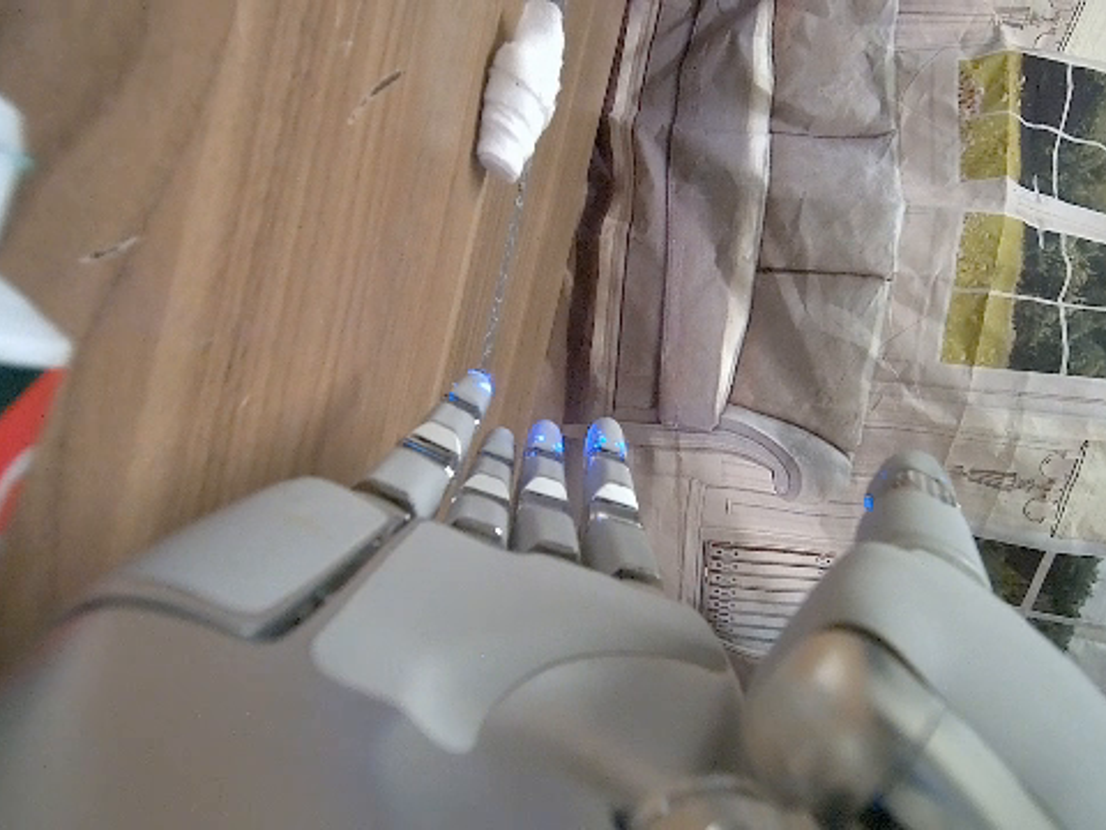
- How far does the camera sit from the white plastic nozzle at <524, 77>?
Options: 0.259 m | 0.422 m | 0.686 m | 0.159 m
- 0.259 m
